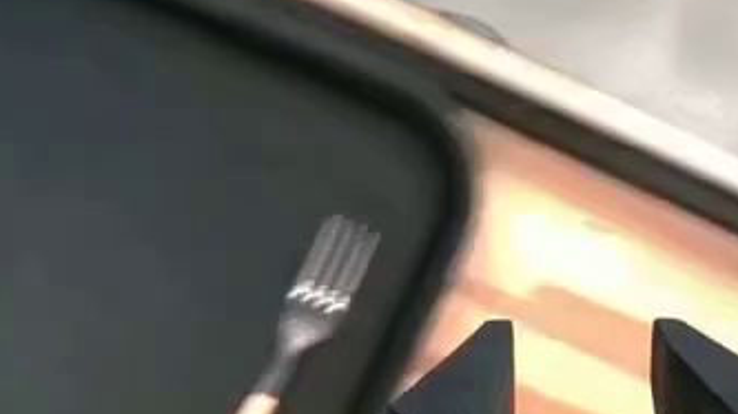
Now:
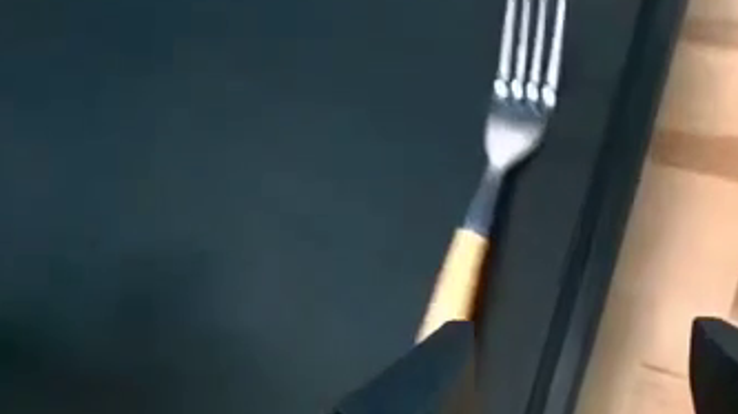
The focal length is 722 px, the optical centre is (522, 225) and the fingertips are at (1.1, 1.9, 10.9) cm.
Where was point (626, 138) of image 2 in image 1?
[398, 346]
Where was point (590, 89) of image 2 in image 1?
[369, 307]
